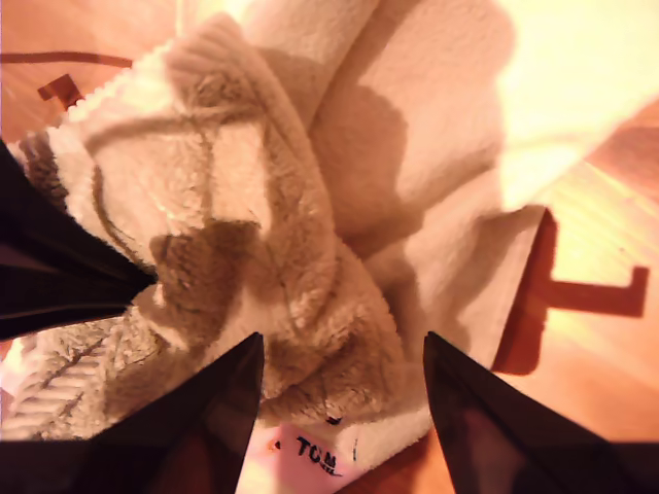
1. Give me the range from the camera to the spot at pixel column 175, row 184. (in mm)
129 mm
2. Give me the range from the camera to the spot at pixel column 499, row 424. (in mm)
85 mm
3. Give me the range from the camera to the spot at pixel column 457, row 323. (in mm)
176 mm
